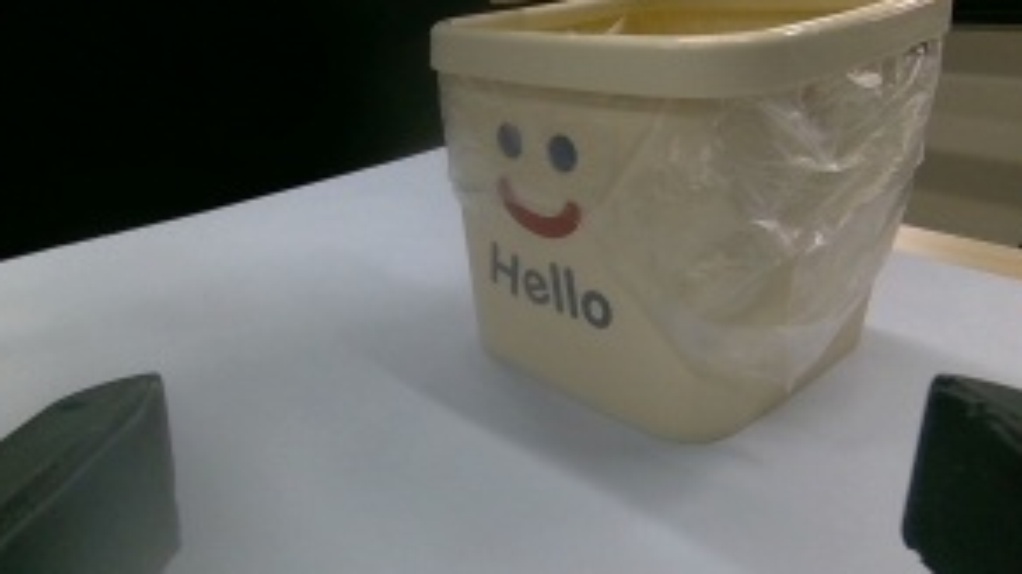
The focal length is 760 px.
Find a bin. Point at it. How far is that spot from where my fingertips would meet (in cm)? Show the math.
Where the fingertips would meet: at (528, 393), depth: about 11.2 cm
Bin: at (680, 194), depth: about 23.9 cm
Ahead = object depth - fingertip depth = 23.9 - 11.2 = 12.7 cm
Right of the fingertips: about 5.8 cm
Down from the fingertips: about -5.5 cm
Distance = sqrt(ahead^2 + right^2 + down^2) = sqrt(12.7^2 + 5.8^2 + (-5.5)^2) = 15.0 cm
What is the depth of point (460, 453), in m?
0.294
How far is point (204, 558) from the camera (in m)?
0.254
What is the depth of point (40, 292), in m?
0.481
